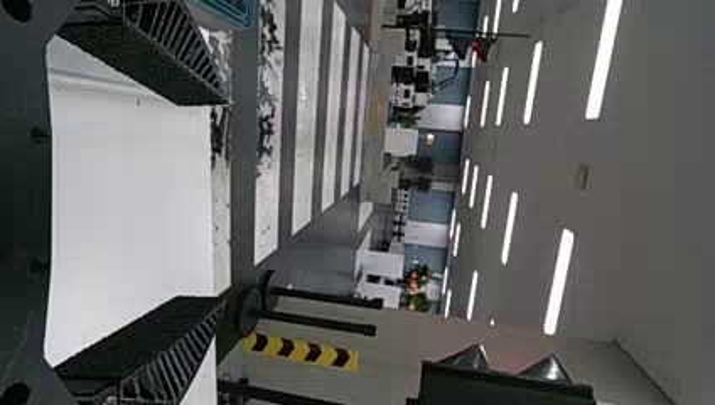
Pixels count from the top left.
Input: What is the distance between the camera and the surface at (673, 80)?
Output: 2.48 m
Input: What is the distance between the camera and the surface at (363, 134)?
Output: 6.35 m
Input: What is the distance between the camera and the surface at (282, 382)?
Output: 2.47 m
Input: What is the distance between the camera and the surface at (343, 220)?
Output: 5.42 m
